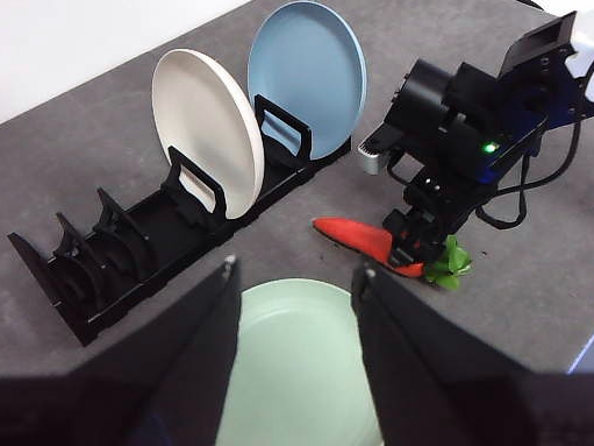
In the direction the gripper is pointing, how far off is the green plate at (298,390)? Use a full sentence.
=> The green plate at (298,390) lies ahead of the gripper tips, along the gripper axis, by 28.8 cm.
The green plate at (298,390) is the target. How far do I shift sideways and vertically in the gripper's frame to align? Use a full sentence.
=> To center the green plate at (298,390) on the tool axis, the gripper moves 0.1 cm to the left and 30.0 cm down.
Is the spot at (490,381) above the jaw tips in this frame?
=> No.
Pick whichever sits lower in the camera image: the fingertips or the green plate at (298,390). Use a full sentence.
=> The green plate at (298,390) is lower in the camera image.
